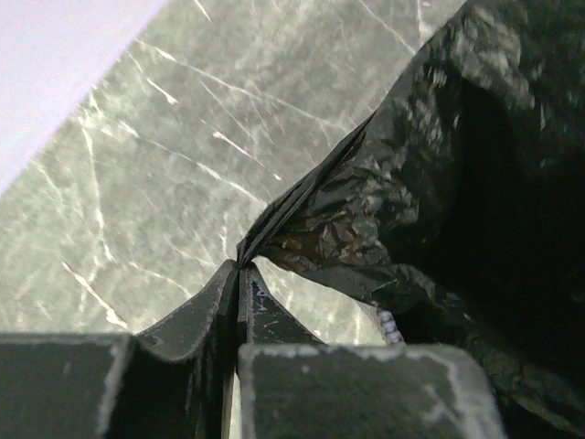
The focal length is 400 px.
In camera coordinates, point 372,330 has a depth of 0.39 m.
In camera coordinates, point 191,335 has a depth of 0.08 m.
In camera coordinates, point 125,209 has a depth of 0.43 m.
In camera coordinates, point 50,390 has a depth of 0.03 m.
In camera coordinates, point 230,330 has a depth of 0.09 m.
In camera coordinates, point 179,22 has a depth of 0.47 m.
